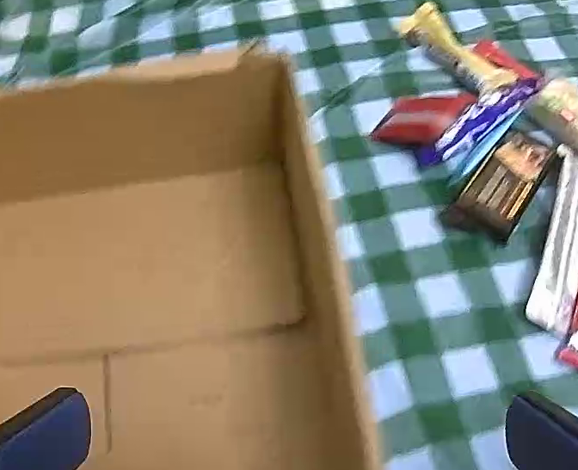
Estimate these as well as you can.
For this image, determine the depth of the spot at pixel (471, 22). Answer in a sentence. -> The camera is separated from the spot at pixel (471, 22) by 582 mm.
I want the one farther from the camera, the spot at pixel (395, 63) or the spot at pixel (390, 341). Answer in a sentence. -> Of the spot at pixel (395, 63) and the spot at pixel (390, 341), the one farther from the camera is the spot at pixel (395, 63).
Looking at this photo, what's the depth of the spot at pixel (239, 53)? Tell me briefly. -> The depth of the spot at pixel (239, 53) is 385 mm.
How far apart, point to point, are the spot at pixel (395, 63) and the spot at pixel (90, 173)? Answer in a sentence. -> Between the spot at pixel (395, 63) and the spot at pixel (90, 173), the distance is 283 mm.
